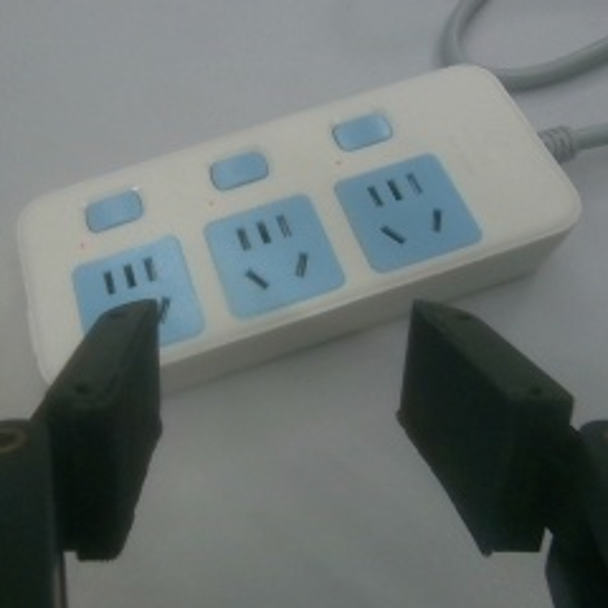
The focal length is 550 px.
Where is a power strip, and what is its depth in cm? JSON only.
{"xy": [391, 198], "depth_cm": 16.7}
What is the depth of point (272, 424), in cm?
17.3
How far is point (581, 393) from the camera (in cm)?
16.7
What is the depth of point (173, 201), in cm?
17.5
